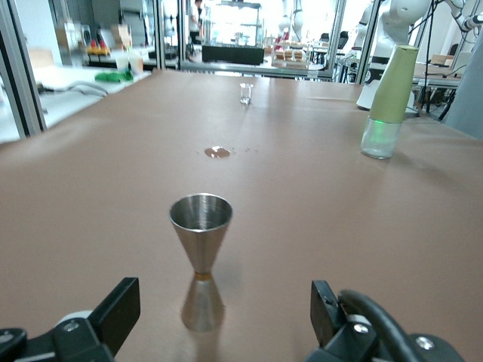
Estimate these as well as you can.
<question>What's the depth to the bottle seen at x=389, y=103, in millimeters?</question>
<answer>Approximately 612 millimeters.</answer>
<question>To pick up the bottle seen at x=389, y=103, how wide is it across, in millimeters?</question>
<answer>Close to 65 millimeters.</answer>
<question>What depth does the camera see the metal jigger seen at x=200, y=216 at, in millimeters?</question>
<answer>About 237 millimeters from the camera.</answer>
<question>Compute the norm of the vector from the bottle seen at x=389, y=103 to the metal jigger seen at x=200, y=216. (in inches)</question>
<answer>About 21.4 inches, straight-line.</answer>
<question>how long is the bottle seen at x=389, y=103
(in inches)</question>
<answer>9.2 inches end to end.</answer>
